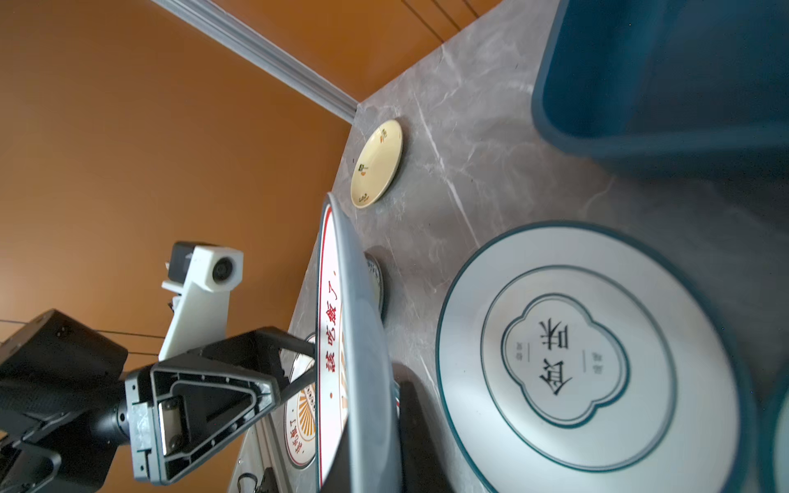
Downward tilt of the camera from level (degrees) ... 34 degrees
